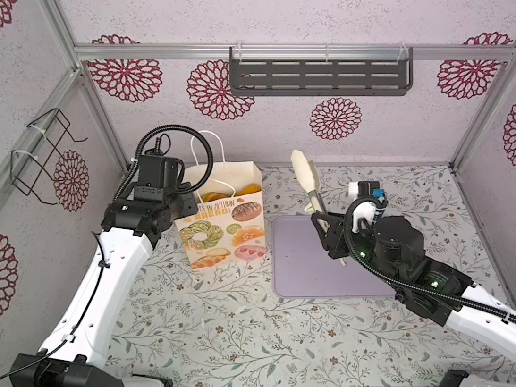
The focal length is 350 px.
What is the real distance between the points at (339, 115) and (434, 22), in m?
0.361
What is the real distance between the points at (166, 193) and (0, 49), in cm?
49.3
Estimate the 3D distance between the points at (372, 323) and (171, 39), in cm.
90.7
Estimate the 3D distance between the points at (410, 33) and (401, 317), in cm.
74.0
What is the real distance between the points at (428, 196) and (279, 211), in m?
0.495
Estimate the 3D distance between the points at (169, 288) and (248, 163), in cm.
40.1
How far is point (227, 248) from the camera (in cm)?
92.8
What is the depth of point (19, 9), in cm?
76.7
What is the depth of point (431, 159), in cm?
127.8
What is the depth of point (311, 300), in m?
0.927
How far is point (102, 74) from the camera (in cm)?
101.1
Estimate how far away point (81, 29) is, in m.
0.911
